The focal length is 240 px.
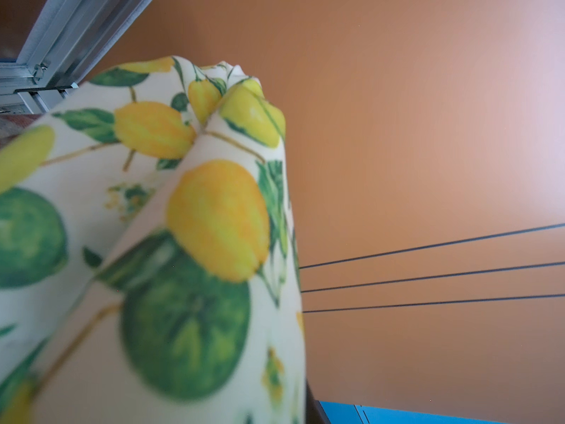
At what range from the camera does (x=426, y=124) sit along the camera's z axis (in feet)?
0.697

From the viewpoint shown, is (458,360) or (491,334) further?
(458,360)

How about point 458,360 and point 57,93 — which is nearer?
point 57,93

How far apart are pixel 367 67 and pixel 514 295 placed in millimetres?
256

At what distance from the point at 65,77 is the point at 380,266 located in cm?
43.1

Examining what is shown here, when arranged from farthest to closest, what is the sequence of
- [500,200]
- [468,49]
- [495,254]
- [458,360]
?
[458,360] > [495,254] > [500,200] > [468,49]

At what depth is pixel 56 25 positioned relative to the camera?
8.79 inches

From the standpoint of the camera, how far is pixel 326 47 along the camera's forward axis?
0.205 meters

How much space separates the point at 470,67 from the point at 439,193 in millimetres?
97

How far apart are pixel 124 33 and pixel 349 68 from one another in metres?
0.244

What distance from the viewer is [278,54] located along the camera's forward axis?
0.217 meters

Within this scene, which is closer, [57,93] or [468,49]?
[468,49]

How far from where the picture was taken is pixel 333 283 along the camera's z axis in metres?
0.317

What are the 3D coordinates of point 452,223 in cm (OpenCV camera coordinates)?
(16.3, 1.1, 24.4)

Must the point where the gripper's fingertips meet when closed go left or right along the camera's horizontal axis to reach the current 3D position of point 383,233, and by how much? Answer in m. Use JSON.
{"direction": "right", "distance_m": 0.117}

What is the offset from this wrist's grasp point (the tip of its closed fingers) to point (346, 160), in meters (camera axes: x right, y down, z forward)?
(0.071, -0.098, 0.149)

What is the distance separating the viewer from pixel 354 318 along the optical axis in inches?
13.15

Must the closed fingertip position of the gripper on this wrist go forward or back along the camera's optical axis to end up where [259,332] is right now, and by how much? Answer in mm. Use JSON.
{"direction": "back", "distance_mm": 40}

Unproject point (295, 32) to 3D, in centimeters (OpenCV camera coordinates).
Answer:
(1.0, -14.6, 20.6)

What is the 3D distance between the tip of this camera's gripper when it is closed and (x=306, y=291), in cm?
25.4

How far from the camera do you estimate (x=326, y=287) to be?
324mm

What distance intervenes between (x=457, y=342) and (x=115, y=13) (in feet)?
1.680

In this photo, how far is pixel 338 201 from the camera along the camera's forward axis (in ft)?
0.868

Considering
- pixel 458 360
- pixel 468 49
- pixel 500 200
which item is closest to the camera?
pixel 468 49

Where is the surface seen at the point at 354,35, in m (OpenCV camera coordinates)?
(0.058, -0.135, 0.197)

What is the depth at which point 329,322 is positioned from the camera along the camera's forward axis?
351 millimetres

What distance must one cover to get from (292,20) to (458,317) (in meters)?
0.338
